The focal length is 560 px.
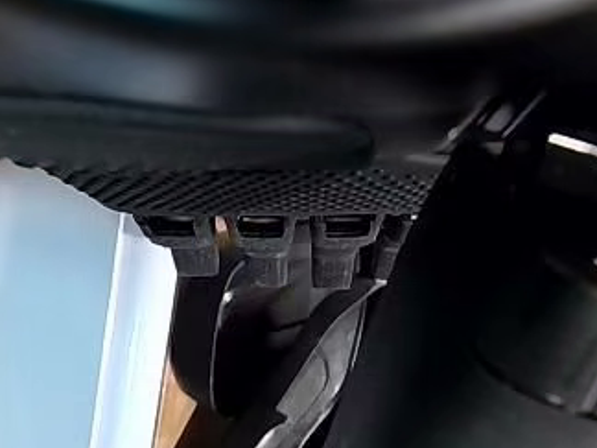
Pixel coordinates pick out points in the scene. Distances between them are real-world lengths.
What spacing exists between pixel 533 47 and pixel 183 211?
0.064 meters

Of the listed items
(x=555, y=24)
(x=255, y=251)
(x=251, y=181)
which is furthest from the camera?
(x=255, y=251)

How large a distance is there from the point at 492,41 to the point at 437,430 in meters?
0.041

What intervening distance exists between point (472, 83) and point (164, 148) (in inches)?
1.32

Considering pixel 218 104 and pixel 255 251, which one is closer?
pixel 218 104

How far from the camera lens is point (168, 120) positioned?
2.38 inches

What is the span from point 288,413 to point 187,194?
0.366 m

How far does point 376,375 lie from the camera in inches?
2.73

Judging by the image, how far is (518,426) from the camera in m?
0.059

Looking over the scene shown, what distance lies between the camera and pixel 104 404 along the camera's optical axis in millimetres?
292

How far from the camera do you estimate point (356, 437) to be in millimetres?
71

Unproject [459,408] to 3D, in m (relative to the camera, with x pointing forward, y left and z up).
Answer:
(0.061, -0.018, -0.021)

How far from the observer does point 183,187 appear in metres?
0.088

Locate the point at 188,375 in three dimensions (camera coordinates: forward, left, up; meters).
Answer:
(0.399, 0.081, -0.111)

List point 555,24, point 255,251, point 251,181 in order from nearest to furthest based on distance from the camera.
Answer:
point 555,24 < point 251,181 < point 255,251

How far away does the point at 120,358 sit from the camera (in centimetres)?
28.7

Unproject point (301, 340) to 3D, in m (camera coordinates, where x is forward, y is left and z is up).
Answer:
(0.431, -0.002, -0.092)

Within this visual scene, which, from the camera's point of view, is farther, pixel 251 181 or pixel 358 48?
pixel 251 181

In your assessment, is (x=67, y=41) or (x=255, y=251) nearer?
(x=67, y=41)

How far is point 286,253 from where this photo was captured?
152mm

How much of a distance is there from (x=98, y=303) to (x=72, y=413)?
0.221ft

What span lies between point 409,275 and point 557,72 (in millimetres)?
27

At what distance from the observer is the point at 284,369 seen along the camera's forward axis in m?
0.419
